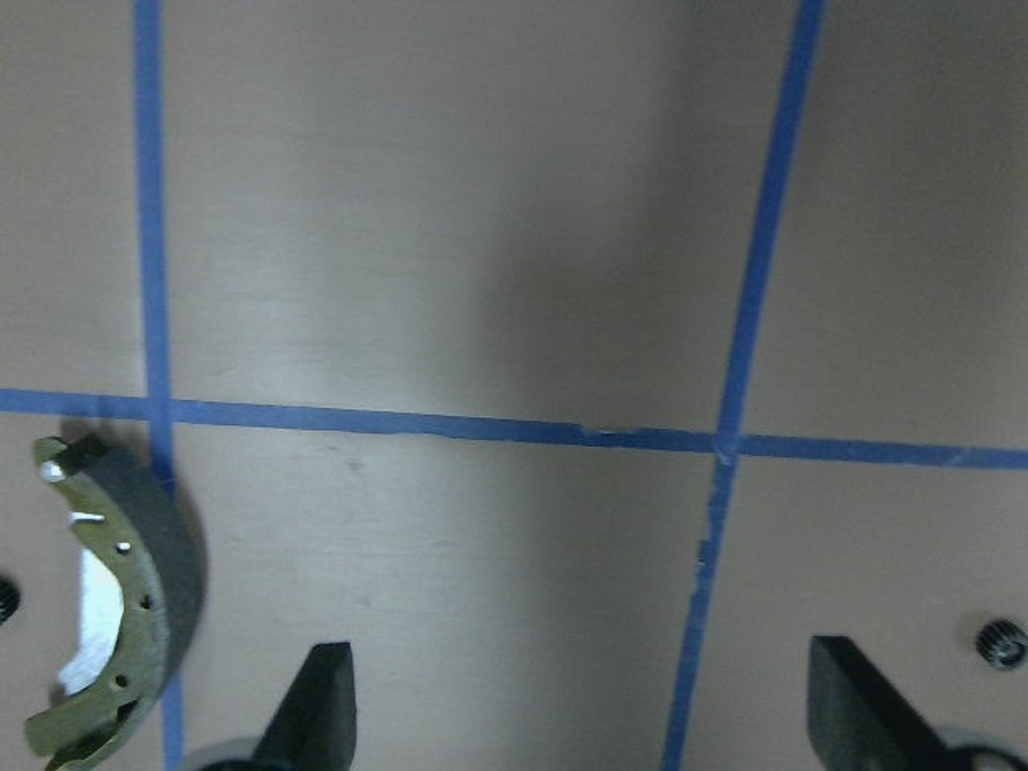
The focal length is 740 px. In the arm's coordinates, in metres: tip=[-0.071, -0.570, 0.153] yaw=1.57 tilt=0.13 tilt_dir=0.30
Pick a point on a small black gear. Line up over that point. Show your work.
Small black gear: at (1001, 643)
Spot straight below the gripper: (534, 433)
Error right in the image ≈ 0.219 m
Error up in the image ≈ -0.112 m
Image right, in the arm's axes = (cos(yaw), sin(yaw)) = (cos(1.57), sin(1.57)) = (0.001, 1.000)
Image up, in the arm's axes = (-sin(yaw), cos(yaw)) = (-1.000, 0.001)
Move = error right × image right + error up × image up = 0.219 × (0.001, 1.000) + (-0.112) × (-1.000, 0.001) = (0.112, 0.219) m
Target = tip + move = (-0.071, -0.570) + (0.112, 0.219) = (0.041, -0.351) m
Distance to move = √(0.112² + 0.219²) = 0.246 m
Lined up to begin with (within 0.02 m)? 0.246 ≥ 0.02, so no
